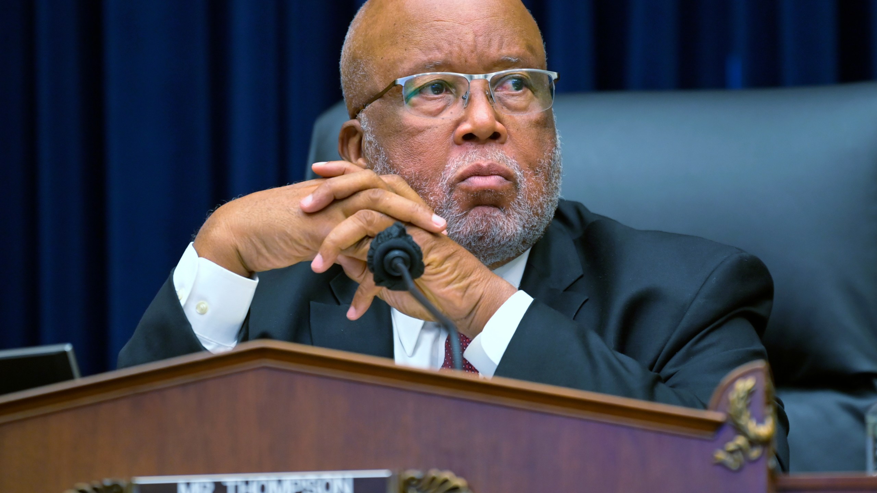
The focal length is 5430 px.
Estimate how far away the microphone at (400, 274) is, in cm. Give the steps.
Edge pixels: (393, 223), (459, 369)
Actual size parallel to the image plane: about 11.3 cm
Apparent size = sqrt((459 - 393)^2 + (369 - 223)^2) = 160 px
Distance = focal length * actual size / apparent size = 5430 * 11.3 / 160 = 383.5 cm
